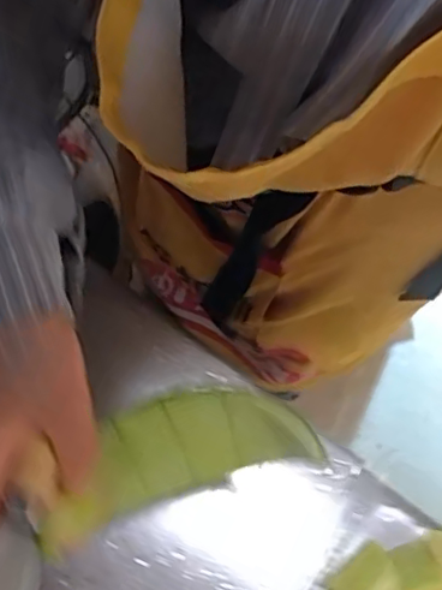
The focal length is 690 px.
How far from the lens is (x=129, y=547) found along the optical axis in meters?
0.440

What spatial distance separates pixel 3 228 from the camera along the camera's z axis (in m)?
0.290

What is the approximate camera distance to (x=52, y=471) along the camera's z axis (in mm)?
297

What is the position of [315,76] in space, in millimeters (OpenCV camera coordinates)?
(37, -87, 292)

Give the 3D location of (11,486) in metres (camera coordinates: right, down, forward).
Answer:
(-0.089, 0.081, 0.284)

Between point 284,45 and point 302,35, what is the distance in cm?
1.1

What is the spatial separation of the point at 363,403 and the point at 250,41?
109.5 cm

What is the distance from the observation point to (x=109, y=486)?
33.2 centimetres

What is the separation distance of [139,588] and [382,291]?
0.293 metres

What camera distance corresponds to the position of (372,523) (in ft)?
1.585

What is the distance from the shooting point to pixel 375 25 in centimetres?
23.9

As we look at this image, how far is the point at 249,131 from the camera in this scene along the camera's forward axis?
333mm

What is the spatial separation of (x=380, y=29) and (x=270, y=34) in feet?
0.181

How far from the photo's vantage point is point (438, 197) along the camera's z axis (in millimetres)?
444

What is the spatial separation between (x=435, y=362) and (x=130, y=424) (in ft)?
3.617

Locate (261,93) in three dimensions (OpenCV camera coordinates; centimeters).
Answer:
(1.7, -8.7, 31.7)

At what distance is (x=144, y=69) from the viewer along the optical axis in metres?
0.289
